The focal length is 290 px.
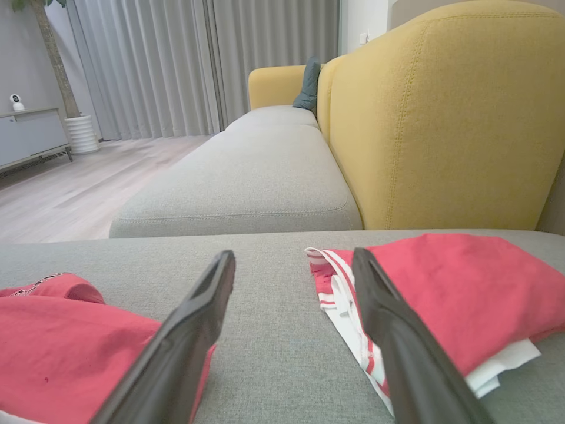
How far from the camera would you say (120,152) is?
3.17 meters

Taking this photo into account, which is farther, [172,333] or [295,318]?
[295,318]

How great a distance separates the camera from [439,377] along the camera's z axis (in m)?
0.06

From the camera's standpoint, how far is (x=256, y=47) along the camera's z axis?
11.323ft

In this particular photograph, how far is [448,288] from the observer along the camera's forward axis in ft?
0.74

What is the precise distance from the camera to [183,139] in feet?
12.04

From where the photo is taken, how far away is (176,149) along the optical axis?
3.04 meters

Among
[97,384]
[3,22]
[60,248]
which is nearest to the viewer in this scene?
[97,384]

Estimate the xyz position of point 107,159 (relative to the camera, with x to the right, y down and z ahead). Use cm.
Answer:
(-165.4, -49.1, 280.8)

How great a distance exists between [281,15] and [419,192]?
11.596ft

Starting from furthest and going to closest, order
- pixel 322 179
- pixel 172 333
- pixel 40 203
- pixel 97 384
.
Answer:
pixel 40 203 → pixel 322 179 → pixel 97 384 → pixel 172 333

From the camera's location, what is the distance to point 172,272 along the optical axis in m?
0.34

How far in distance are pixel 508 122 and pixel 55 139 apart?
3.32 meters

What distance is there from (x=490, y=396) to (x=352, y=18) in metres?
2.95

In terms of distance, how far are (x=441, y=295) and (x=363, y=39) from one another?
236.2 cm

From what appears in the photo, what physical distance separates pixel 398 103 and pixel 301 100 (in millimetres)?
2024

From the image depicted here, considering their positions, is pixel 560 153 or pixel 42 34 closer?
pixel 560 153

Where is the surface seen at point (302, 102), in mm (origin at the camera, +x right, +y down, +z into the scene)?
(162, -861, 2364)

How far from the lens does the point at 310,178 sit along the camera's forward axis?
72.4cm

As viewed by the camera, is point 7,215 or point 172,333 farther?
point 7,215

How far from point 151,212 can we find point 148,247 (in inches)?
9.14

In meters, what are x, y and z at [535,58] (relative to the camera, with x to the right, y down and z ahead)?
(0.369, -0.225, 0.416)

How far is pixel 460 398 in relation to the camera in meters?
0.05
